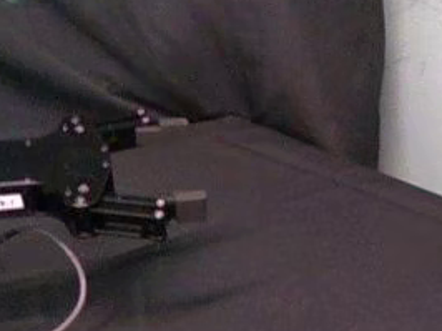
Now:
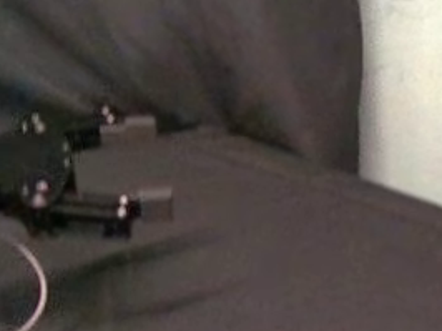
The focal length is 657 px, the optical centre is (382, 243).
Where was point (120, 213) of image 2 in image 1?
[157, 215]
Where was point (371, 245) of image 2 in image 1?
[393, 243]
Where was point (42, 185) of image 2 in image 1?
[84, 188]
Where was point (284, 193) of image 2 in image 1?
[308, 188]
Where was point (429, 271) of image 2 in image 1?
out of view
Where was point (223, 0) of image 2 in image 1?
out of view
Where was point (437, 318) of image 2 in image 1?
out of view
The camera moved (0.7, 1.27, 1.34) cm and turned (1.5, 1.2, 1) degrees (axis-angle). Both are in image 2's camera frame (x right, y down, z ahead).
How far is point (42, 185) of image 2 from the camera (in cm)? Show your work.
In image 1: (84, 188)
Lens distortion: small
Without the rotation = (84, 188) rotated by (-1.5, -1.2, -1) degrees = (67, 210)
Parallax in x = 67 - 42 = 25 px
Pixels from centre = 67 - 382 = -315 px
Depth = (focal length * move right - pixels from centre * move ahead) / parallax = (657 * 0.7 - (-315) * 1.34) / 25 = (459.9 - (-422.1)) / 25 = 882 / 25 = 35.3 cm
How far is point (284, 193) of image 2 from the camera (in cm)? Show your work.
In image 1: (308, 188)
Lens distortion: small
Without the rotation = (308, 188) rotated by (-1.5, -1.2, -1) degrees = (293, 207)
Parallax in y = 207 - 193 = 14 px
Pixels from centre = 207 - 243 = -36 px
Depth = (focal length * move down - pixels from centre * move ahead) / parallax = (657 * 1.27 - (-36) * 1.34) / 14 = (834.39 - (-48.24)) / 14 = 882.63 / 14 = 63.0 cm
